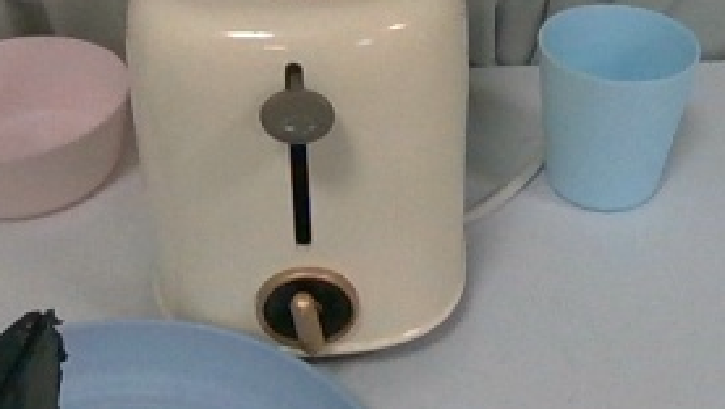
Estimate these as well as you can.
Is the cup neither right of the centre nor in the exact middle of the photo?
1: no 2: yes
1: no
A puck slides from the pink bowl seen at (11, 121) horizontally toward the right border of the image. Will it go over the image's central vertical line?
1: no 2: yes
2: yes
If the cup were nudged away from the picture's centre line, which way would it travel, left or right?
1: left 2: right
2: right
